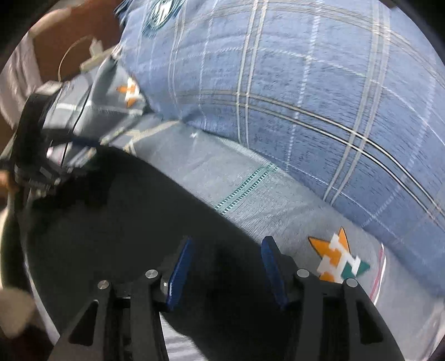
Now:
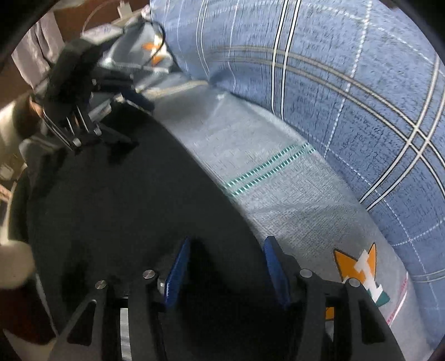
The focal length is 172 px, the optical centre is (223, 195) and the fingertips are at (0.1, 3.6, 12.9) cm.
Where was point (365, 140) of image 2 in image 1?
[315, 152]
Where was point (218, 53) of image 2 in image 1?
[189, 96]
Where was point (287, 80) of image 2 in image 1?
[250, 116]
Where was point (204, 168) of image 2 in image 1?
[194, 196]
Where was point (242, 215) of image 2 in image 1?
[232, 226]
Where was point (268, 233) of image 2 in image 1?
[255, 235]
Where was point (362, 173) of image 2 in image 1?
[318, 177]
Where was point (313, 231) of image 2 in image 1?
[288, 228]
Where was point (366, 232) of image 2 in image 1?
[332, 220]
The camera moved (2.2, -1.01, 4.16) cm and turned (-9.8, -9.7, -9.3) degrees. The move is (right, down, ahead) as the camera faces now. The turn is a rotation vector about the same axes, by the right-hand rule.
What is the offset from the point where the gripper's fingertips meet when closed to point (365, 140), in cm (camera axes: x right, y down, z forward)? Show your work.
Same point in image 1: (315, 152)
Lens distortion: too large to triangulate
Estimated depth ~ 11.4 cm
Right of the camera ~ 13.3 cm
Down from the camera ~ -5.2 cm
Offset = (right, down, depth) - fingertips = (13.3, -5.2, 11.4) - (0.1, 3.6, 12.9) = (13.2, -8.8, -1.5) cm
Between the fingers? no
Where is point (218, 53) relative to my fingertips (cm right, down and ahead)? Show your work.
Same point in image 1: (189, 96)
Lens distortion: too large to triangulate
Estimated depth ~ 18.9 cm
Right of the camera ~ -0.8 cm
Down from the camera ~ -20.9 cm
Offset = (right, down, depth) - fingertips = (-0.8, -20.9, 18.9) - (0.1, 3.6, 12.9) = (-0.9, -24.5, 6.0) cm
Between the fingers? no
